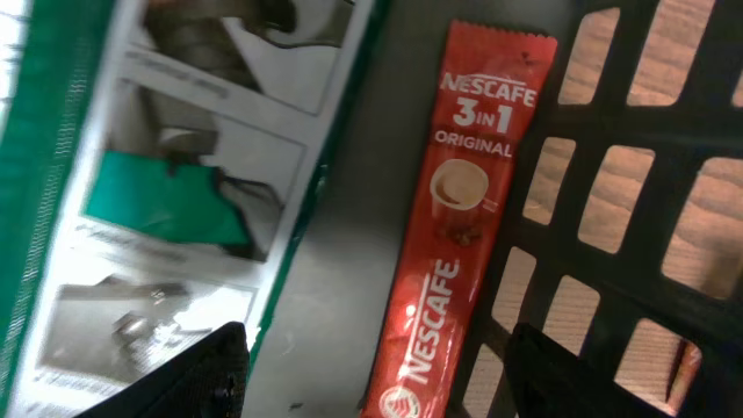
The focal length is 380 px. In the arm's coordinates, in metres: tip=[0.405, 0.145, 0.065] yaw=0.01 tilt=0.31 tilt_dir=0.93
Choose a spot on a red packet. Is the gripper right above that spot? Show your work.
Red packet: pixel (496, 59)
Spot straight below the gripper: (350, 283)
Error right in the image: about 0.045 m
Error up in the image: about 0.075 m
Image right, in the arm's axes = (cos(yaw), sin(yaw)) = (cos(0.01), sin(0.01)) = (1.000, 0.010)
Image up, in the arm's axes = (-sin(yaw), cos(yaw)) = (-0.010, 1.000)
Move = error right * image right + error up * image up = 0.045 * (1.000, 0.010) + 0.075 * (-0.010, 1.000) = (0.044, 0.075) m
Goal = tip + move = (0.405, 0.145) + (0.044, 0.075) = (0.449, 0.220) m
Length of the move = sqrt(0.044^2 + 0.075^2) = 0.087 m
Lined up (within 0.02 m)? 0.087 >= 0.02, so no
